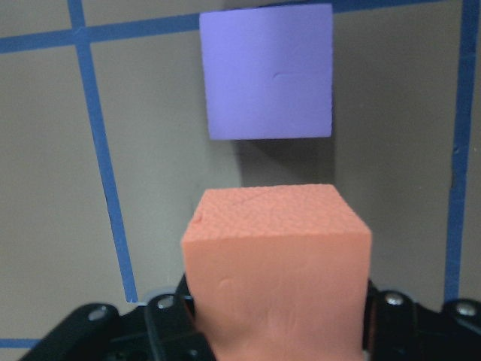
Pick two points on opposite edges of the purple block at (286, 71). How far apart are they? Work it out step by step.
Actual span ~ 6.0 cm
Opposite edges: (203, 73), (332, 70)
Apparent span = sqrt((332 - 203)**2 + (73 - 70)**2) = 129 px
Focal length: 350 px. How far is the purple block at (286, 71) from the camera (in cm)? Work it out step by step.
Distance from the camera = focal length * actual span / apparent span = 350 * 6.0 / 129 = 16.3 cm
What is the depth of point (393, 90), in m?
0.218
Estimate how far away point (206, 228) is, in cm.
12.0
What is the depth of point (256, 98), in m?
0.167
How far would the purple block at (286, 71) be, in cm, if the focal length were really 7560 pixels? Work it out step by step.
Distance from the camera = focal length * actual span / apparent span = 7560 * 6.0 / 129 = 351.6 cm
